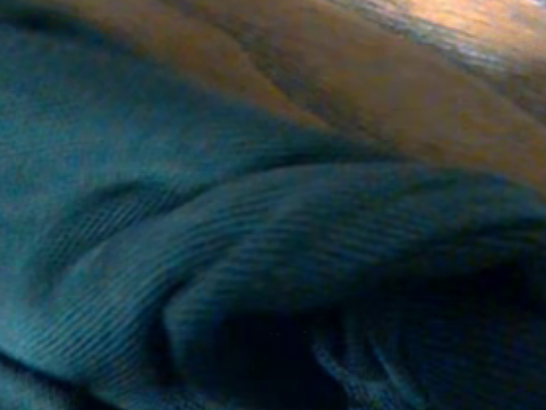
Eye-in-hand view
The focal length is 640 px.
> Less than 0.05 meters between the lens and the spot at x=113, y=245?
no
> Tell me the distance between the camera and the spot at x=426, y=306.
0.08 meters
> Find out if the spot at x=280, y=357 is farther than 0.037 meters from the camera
yes
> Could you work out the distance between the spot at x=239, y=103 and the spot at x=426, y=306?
0.04 meters
